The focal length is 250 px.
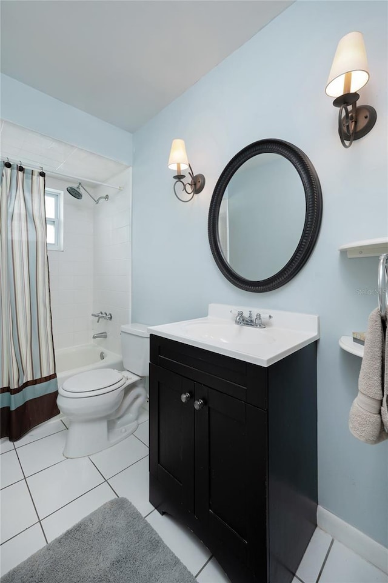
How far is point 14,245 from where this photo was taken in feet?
5.86

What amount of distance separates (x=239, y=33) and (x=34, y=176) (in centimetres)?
162

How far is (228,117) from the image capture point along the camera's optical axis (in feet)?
4.87

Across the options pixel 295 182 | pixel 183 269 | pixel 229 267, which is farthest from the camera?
pixel 183 269

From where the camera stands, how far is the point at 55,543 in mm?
1051

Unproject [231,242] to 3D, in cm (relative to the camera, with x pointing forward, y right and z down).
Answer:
(146, 22, -29)

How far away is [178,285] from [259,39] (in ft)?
4.81

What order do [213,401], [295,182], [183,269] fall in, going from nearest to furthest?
[213,401] → [295,182] → [183,269]

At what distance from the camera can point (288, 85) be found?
4.02ft

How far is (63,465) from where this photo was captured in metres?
1.52

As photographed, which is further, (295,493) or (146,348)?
(146,348)

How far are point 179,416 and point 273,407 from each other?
45 centimetres

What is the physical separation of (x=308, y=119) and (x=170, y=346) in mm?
1225

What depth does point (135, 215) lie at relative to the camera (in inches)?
89.2

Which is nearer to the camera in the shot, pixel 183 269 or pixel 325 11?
pixel 325 11

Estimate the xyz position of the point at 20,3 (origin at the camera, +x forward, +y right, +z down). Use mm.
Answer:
(1222, -847, -1411)

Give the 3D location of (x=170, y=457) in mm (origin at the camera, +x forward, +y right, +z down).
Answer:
(1136, -109, 755)

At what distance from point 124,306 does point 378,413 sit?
2134 mm

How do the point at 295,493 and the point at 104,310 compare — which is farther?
the point at 104,310

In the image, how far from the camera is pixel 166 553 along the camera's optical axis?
1.02m

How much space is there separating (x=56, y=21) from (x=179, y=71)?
694 mm

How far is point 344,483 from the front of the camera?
1087 mm

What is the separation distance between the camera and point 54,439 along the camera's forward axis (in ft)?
5.82
